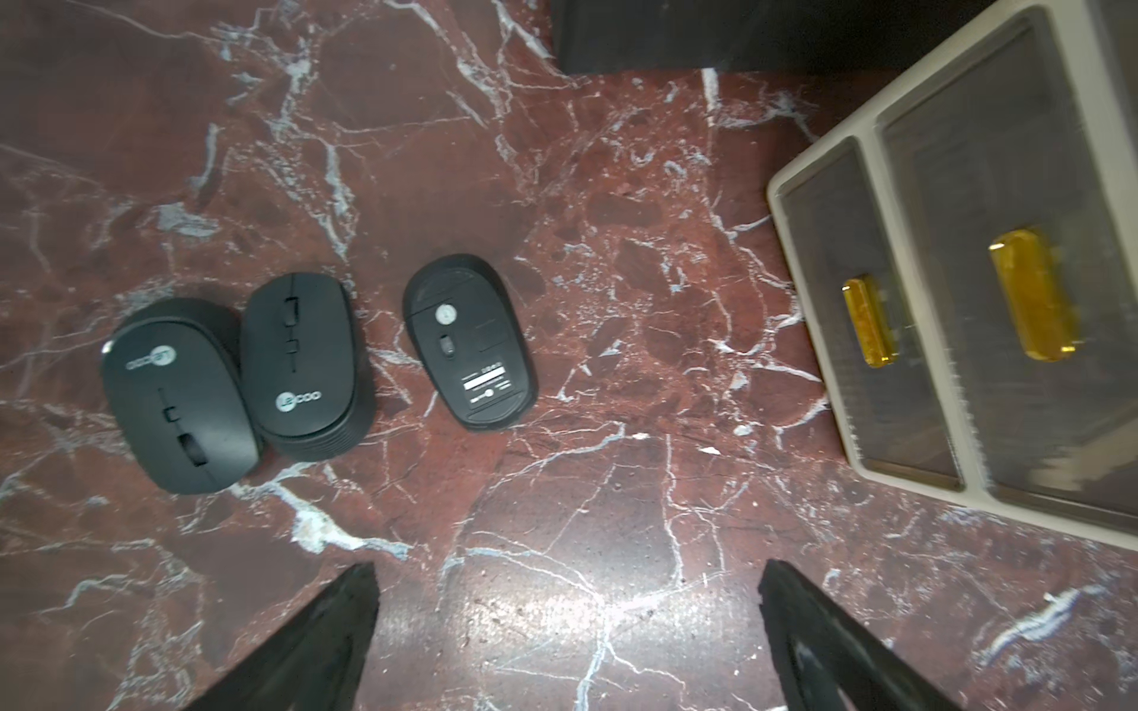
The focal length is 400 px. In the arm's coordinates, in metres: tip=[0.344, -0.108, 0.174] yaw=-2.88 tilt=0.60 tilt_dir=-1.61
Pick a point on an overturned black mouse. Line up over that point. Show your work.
Overturned black mouse: at (471, 341)
Where the gripper would land: (519, 465)
Offset right in the image ≈ -0.029 m
Offset up in the image ≈ 0.069 m
Image right, in the arm's axes = (cos(yaw), sin(yaw)) = (cos(-2.88), sin(-2.88)) = (-0.966, -0.259)
Image up, in the arm's axes = (-sin(yaw), cos(yaw)) = (0.259, -0.966)
Move = offset right * image right + offset up * image up = -0.029 * (-0.966, -0.259) + 0.069 * (0.259, -0.966) = (0.046, -0.059) m
Goal = tip + move = (0.344, -0.108) + (0.046, -0.059) = (0.390, -0.167) m
Distance to move = sqrt(0.046^2 + (-0.059)^2) = 0.075 m
Lined up to begin with (within 0.02 m)? 0.075 >= 0.02, so no
